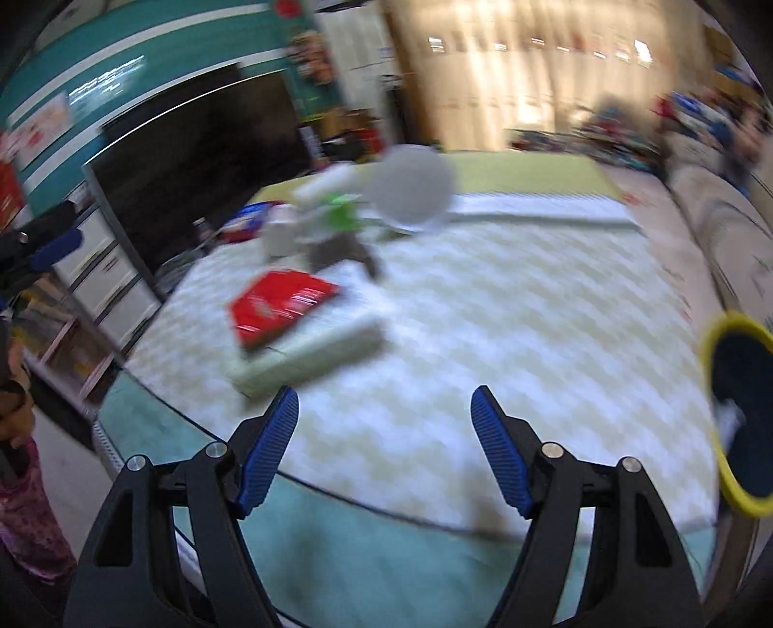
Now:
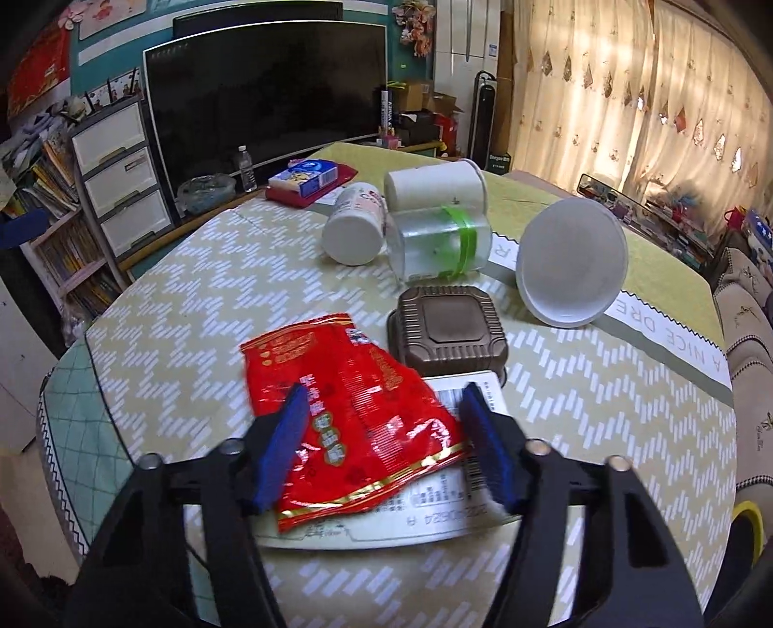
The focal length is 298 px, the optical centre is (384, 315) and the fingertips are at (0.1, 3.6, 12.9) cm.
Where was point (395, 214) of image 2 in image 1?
[305, 214]
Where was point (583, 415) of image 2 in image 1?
[446, 272]
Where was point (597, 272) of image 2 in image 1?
[432, 188]
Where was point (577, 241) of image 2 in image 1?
[408, 176]
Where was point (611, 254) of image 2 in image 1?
[438, 172]
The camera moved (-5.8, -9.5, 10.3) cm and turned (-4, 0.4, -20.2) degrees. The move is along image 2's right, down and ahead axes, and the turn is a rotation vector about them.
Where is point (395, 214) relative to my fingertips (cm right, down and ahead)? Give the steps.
Match in image 1: (305, 214)
Lens distortion: too large to triangulate
Depth: about 21.5 cm
Right of the camera: about 0.8 cm
Down from the camera: about -7.6 cm
Offset = (right, down, depth) - fingertips = (0.8, -7.6, 21.5) - (0.1, 3.6, 12.9) = (0.7, -11.2, 8.6) cm
Is that point where the fingertips would close? no
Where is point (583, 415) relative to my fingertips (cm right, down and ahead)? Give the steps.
Match in image 1: (446, 272)
Lens distortion: too large to triangulate
Depth: about 14.6 cm
Right of the camera: about 12.3 cm
Down from the camera: about 6.2 cm
Offset = (right, down, depth) - fingertips = (12.3, 6.2, 14.6) - (0.1, 3.6, 12.9) = (12.2, 2.6, 1.7) cm
Is that point where the fingertips would close? no
